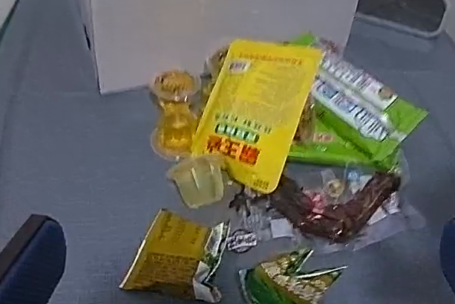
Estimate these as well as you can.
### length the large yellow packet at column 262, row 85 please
approximately 12.0 cm

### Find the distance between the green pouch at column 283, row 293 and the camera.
approximately 26.3 cm

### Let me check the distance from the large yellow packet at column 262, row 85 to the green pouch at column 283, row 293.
approximately 17.2 cm

